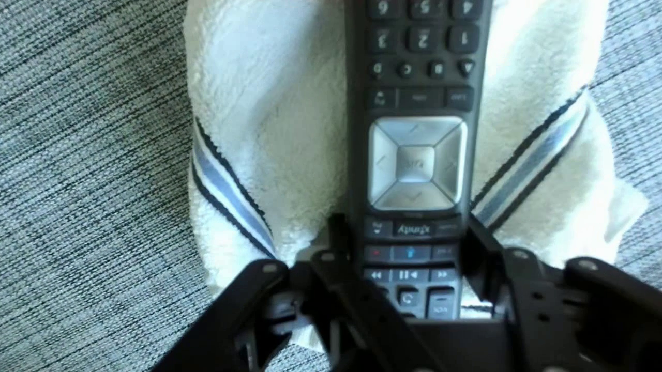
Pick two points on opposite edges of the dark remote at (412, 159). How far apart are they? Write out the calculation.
Actual size ~ 4.4 cm
Endpoints: (348, 159), (473, 159)
Size in pixels = 473 - 348 = 125 px
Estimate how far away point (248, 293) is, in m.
0.104
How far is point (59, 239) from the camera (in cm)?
20.7
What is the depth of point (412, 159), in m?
0.133
